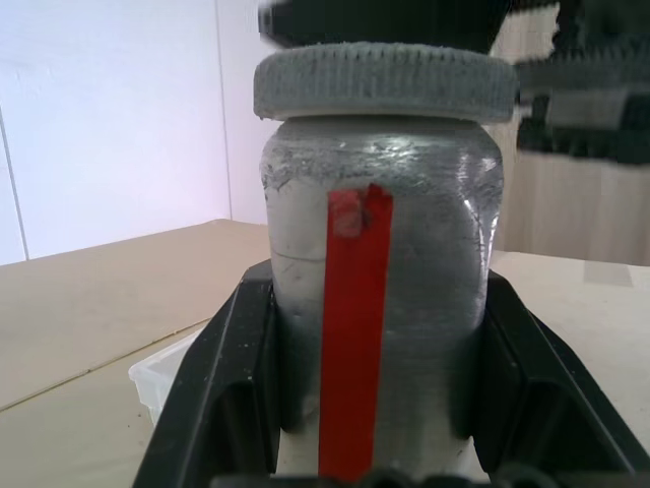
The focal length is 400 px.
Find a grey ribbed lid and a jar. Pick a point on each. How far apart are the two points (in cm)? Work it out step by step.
Grey ribbed lid: at (383, 82), depth ~ 5.7 cm
Jar: at (387, 306), depth ~ 6.2 cm
Gap in the image plane ~ 3.3 cm
Depth gap = 6.2 - 5.7 = 0.5 cm
Total distance = sqrt(gap in the image plane**2 + depth gap**2) = sqrt(3.3**2 + 0.5**2) = 3.3 cm
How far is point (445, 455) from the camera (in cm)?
7.2
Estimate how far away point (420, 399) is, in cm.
6.7
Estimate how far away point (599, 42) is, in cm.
8.0
